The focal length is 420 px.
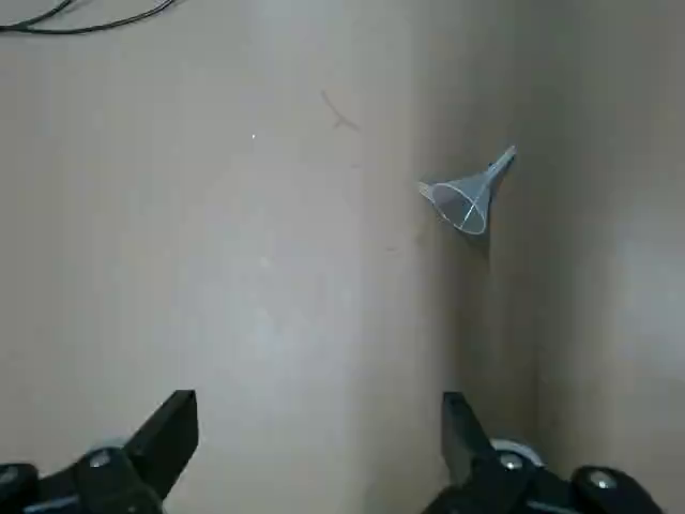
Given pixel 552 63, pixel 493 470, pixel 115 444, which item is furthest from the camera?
pixel 115 444

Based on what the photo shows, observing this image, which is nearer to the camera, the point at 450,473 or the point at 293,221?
the point at 293,221

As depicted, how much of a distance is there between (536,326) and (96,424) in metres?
0.694

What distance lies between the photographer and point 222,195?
23.51 inches

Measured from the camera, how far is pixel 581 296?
1.945ft

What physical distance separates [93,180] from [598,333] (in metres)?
0.769

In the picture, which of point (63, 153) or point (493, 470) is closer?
point (493, 470)

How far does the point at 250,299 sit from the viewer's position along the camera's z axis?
61.5cm

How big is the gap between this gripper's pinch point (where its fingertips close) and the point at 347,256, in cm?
45.0

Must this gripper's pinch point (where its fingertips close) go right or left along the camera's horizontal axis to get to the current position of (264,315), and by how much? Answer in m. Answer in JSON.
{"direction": "left", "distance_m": 0.110}

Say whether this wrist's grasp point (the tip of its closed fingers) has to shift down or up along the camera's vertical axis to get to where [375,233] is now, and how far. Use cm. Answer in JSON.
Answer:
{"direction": "up", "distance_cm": 9.2}

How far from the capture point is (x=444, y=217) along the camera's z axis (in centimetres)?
58.8

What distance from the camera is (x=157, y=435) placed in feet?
0.367

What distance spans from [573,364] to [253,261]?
49.3cm

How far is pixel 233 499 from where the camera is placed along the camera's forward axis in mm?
660

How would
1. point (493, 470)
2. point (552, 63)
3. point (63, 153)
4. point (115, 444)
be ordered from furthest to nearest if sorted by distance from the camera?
point (115, 444) → point (63, 153) → point (552, 63) → point (493, 470)

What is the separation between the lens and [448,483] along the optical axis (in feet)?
2.089

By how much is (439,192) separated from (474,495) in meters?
0.536

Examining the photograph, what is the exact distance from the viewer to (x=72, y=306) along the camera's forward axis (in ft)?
2.062

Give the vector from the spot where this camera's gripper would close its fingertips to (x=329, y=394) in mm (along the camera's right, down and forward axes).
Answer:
(-15, 149, 474)

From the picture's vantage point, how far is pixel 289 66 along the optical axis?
570 millimetres

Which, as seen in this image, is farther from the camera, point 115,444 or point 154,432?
point 115,444

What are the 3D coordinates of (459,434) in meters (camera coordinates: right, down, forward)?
(0.032, 0.047, 0.113)

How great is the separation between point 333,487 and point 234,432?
178mm

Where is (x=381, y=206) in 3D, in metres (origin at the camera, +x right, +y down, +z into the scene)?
(0.053, -0.081, 0.591)

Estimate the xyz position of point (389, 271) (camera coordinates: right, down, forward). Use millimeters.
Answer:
(65, 12, 602)

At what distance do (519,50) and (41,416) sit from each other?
0.897 m
